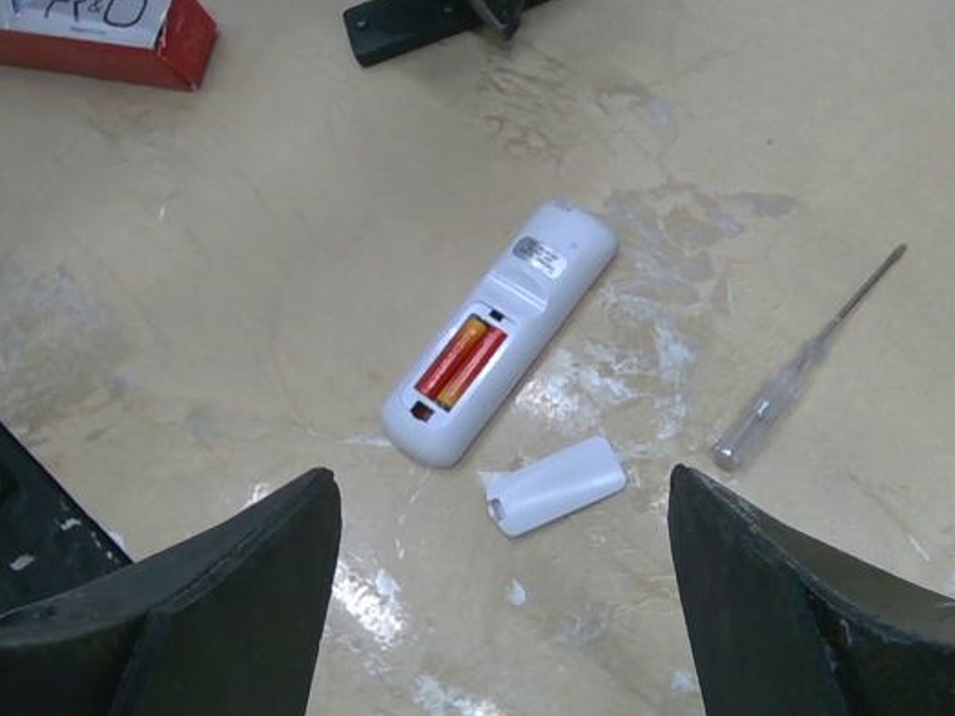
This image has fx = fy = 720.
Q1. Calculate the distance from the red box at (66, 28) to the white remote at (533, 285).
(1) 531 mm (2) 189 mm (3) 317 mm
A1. (3)

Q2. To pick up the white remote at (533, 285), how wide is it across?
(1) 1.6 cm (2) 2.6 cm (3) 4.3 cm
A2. (3)

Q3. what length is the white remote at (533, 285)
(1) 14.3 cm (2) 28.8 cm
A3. (1)

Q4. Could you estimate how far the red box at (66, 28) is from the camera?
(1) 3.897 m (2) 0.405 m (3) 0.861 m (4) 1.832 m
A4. (2)

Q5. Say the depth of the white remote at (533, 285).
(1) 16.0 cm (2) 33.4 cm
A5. (2)

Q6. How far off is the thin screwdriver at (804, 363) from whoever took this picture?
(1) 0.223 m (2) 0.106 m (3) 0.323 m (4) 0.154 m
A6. (3)

